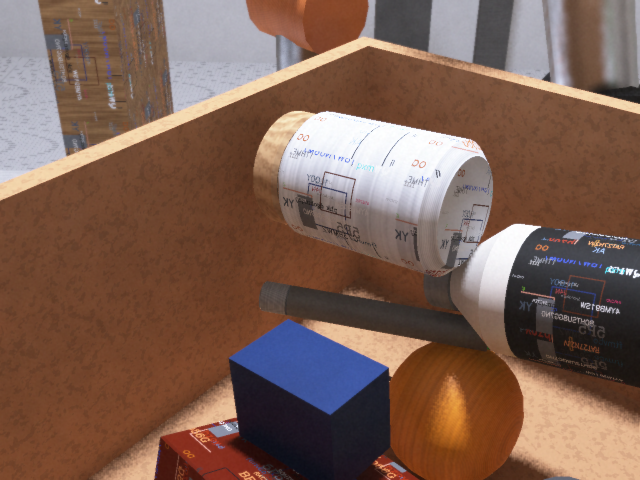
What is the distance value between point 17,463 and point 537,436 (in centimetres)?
26.6

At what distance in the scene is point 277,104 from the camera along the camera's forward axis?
42.1cm

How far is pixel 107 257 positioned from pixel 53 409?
0.076 meters

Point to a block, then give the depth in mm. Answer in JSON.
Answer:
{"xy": [312, 402], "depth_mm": 273}

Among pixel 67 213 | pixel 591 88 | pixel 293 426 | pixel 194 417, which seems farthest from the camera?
pixel 591 88

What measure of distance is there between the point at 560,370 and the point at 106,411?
0.866ft

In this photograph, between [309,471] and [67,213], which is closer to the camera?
[309,471]

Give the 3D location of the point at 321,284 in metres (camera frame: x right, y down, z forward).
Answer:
(0.001, 0.029, 0.520)

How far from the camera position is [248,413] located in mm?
304

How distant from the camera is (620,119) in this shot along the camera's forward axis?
0.390m

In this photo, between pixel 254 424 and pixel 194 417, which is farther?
pixel 194 417

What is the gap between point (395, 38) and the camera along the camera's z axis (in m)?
1.765

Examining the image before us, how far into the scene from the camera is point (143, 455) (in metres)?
0.416

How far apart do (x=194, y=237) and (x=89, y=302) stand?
0.218 ft

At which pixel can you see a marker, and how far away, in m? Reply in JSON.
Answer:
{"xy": [370, 315], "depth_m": 0.384}

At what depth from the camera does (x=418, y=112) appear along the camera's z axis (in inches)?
18.36

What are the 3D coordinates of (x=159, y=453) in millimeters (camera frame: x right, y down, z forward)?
(-62, 83, 307)

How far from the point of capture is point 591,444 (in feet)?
1.392

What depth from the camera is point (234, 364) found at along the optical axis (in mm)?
297
